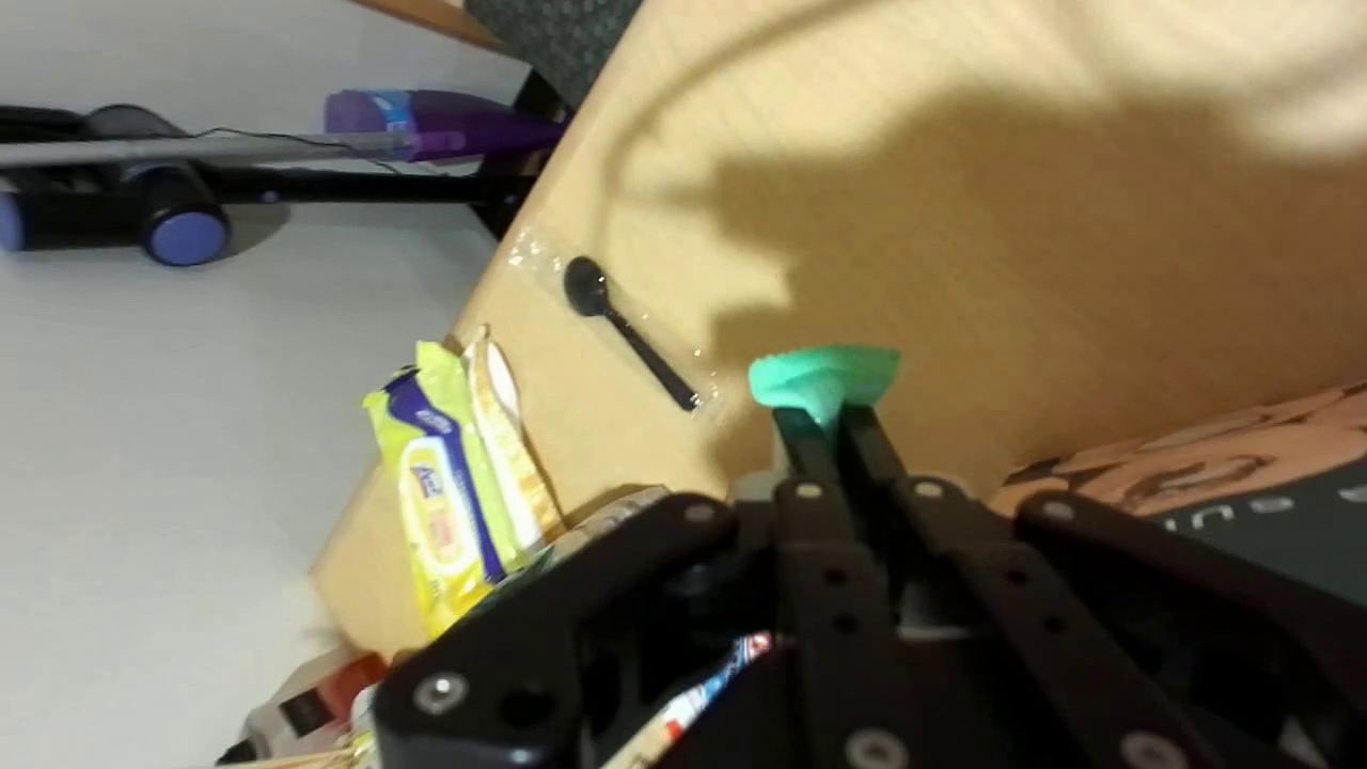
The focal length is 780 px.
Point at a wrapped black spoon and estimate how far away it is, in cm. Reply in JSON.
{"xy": [641, 347], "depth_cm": 53.7}
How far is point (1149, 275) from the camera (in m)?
0.372
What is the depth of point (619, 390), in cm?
56.1
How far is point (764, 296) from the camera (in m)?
0.488
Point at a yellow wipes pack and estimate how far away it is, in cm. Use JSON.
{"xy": [437, 501], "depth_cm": 64.0}
